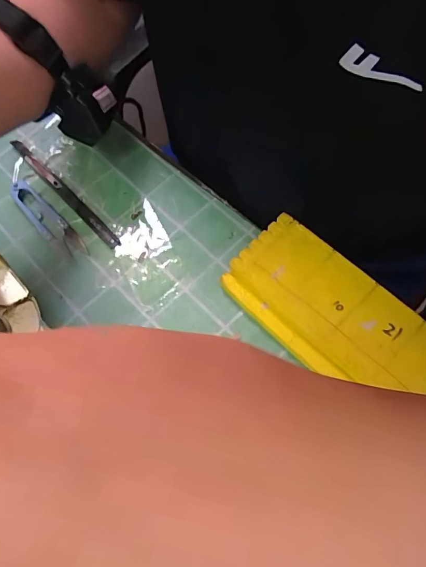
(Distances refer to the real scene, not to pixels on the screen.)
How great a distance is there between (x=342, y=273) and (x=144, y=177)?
0.207 metres

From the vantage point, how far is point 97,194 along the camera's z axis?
0.366 meters

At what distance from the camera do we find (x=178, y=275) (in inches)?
12.79

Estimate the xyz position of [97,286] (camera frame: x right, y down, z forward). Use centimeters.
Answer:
(-10.0, 0.3, 32.6)

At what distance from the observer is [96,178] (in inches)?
14.78

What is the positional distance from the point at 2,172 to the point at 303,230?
0.303 m

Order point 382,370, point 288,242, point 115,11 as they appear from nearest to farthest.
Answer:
1. point 382,370
2. point 288,242
3. point 115,11

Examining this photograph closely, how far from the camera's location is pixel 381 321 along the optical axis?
27.2cm

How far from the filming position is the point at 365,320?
274 millimetres

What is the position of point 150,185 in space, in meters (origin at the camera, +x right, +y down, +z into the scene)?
(-0.060, -0.094, 0.366)

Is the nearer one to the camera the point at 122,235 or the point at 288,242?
the point at 288,242

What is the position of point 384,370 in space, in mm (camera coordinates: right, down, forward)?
(120, 61, 258)

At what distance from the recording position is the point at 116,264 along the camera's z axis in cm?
33.4

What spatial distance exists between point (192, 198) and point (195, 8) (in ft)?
0.472

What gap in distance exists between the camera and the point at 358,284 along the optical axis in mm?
286

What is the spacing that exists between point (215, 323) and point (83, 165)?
21.0 centimetres

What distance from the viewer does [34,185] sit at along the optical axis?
36.9cm

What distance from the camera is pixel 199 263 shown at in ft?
1.078

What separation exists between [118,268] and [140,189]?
84mm

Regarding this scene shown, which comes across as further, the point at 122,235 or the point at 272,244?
the point at 122,235

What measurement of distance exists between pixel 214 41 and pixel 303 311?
22.9cm

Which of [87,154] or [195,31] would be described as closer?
[195,31]

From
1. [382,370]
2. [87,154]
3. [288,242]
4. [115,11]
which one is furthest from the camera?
[87,154]
